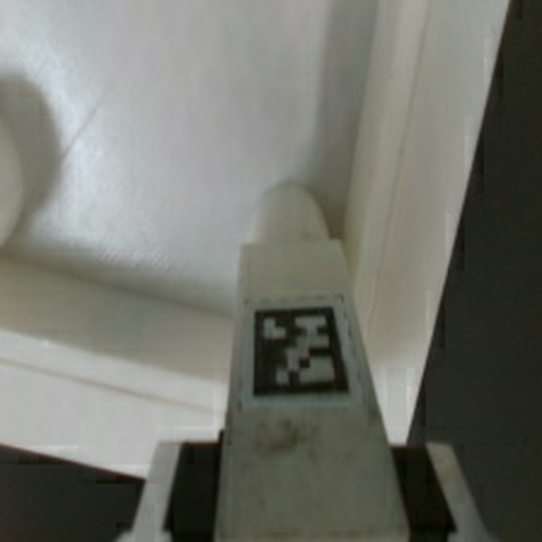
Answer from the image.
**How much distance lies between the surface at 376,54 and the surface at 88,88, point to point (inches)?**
About 4 inches apart.

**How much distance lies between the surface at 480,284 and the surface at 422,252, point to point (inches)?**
About 2 inches apart.

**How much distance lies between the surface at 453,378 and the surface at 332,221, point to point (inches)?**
About 3 inches apart.

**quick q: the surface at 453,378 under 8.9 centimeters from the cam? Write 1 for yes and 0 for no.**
0

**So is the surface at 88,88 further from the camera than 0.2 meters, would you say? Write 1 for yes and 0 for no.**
0

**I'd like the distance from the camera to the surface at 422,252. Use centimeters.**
Estimated at 12 centimeters.

